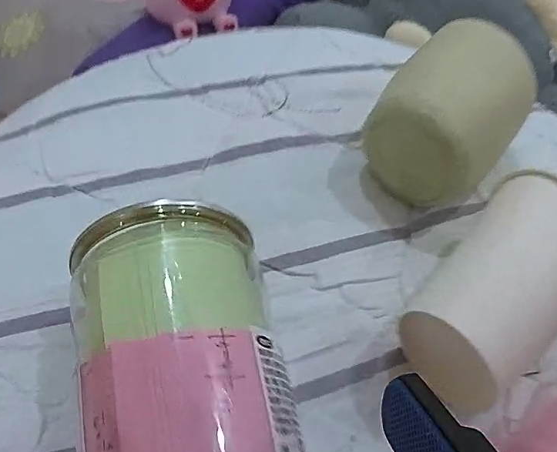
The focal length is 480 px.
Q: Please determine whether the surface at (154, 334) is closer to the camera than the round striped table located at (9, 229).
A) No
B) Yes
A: B
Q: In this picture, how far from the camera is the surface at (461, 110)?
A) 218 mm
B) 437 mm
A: A
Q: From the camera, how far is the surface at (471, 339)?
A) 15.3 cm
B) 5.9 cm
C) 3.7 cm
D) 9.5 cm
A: A
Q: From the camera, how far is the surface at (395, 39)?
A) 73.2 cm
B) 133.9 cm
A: A
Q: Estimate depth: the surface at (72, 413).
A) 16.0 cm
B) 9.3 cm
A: A
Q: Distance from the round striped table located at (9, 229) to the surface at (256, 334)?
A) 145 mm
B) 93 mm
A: A
